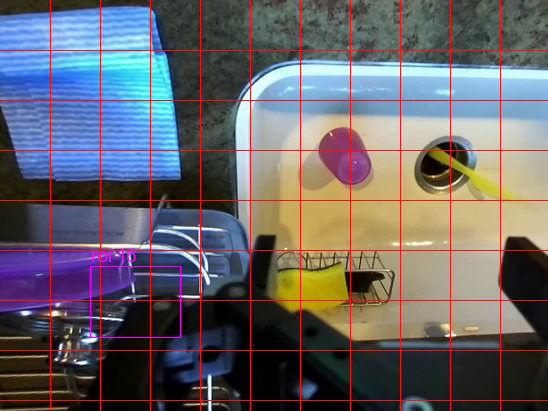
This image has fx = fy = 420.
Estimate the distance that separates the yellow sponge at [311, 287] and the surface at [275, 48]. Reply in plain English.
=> A straight line from the yellow sponge at [311, 287] to the surface at [275, 48] would be 35 cm long.
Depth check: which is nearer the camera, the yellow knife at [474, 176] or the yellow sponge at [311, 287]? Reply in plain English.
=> Checking the yellow knife at [474, 176] against the yellow sponge at [311, 287], the one with less depth is the yellow sponge.
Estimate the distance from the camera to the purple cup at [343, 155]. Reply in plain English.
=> The purple cup at [343, 155] sits 62 cm from the camera.
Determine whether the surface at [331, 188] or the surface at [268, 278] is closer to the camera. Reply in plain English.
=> Between the surface at [331, 188] and the surface at [268, 278], the lens is nearest to the surface at [268, 278].
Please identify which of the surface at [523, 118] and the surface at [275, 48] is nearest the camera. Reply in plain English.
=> In the depth comparison of the surface at [523, 118] and the surface at [275, 48], the closer one is the surface at [275, 48].
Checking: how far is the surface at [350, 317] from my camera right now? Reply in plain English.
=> The camera is separated from the surface at [350, 317] by 66 cm.
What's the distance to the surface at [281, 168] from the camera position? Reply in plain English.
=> The picture puts the surface at [281, 168] at a depth of 71 cm.
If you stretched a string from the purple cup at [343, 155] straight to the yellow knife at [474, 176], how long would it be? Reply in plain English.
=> The estimated distance from the yellow knife at [474, 176] to the purple cup at [343, 155] is 29 cm.
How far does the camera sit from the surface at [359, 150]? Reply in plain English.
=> As far as I can tell, the surface at [359, 150] is 62 cm from the camera.
